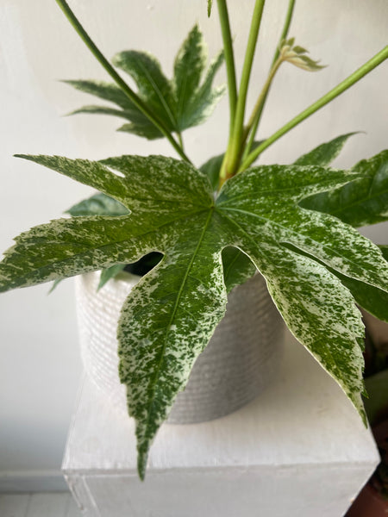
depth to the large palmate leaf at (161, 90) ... 54 cm.
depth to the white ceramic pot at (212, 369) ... 53 cm.
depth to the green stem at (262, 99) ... 51 cm.
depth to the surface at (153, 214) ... 42 cm.
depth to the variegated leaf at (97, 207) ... 54 cm.
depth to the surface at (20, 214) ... 71 cm.
